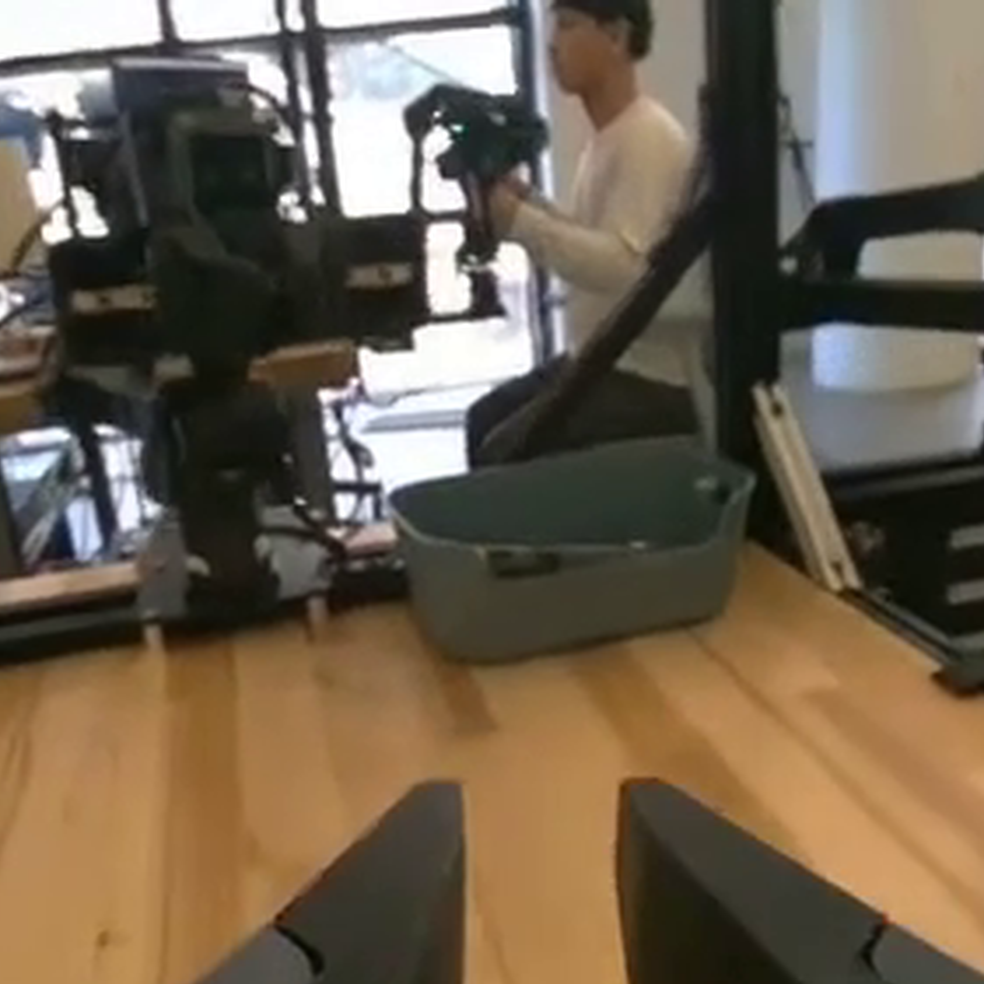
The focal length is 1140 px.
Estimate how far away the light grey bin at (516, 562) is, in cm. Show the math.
Actual size ≈ 19.3 cm
Edges: (410, 582), (743, 516)
Size in the image = √((743 - 410)² + (582 - 516)²) = 339 px
Distance from the camera = focal length · actual size / size in the image = 1140 · 19.3 / 339 = 64.9 cm
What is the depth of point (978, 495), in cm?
81.4
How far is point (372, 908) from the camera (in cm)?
7.7
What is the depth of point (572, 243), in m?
2.273
